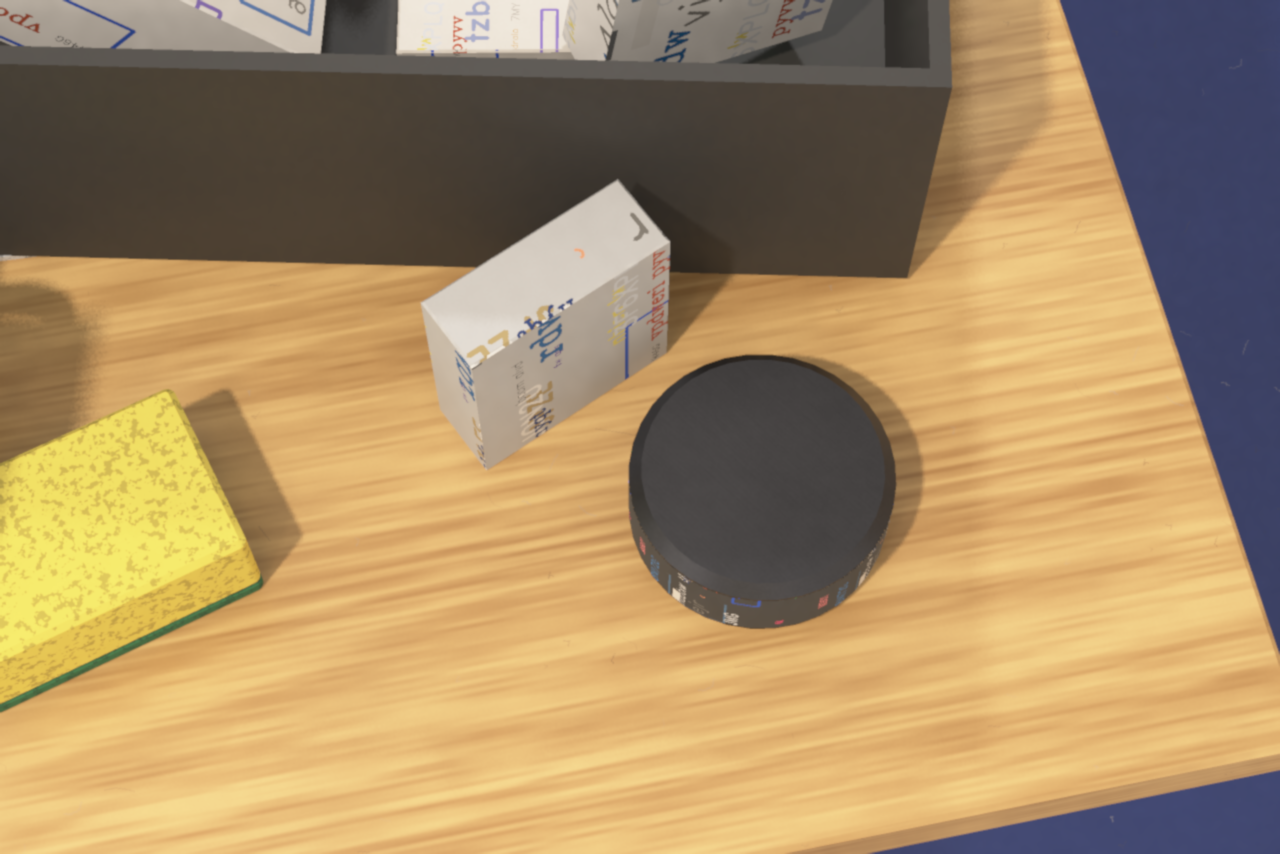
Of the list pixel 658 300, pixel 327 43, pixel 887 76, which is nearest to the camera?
pixel 887 76

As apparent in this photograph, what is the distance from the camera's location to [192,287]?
78.2 cm

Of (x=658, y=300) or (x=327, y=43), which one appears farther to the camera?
(x=327, y=43)

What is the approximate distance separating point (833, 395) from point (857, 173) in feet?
0.233

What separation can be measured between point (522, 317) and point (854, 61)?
0.195m

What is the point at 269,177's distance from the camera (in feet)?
2.397

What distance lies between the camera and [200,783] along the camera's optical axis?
2.328 ft

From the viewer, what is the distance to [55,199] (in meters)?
0.747

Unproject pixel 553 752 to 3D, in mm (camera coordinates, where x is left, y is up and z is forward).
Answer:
(27, -102, 714)

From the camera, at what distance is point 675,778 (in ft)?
2.333

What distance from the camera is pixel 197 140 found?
2.333ft

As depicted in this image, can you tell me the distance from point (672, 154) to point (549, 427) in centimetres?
10.6

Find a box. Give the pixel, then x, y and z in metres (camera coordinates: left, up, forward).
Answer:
(550, 323), at (0.027, 0.032, 0.692)

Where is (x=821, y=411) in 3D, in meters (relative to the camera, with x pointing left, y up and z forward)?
(-0.058, 0.005, 0.725)

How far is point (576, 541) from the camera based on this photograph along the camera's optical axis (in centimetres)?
74.4

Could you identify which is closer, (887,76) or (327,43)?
(887,76)

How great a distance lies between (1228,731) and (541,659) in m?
0.219

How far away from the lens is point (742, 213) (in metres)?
0.744
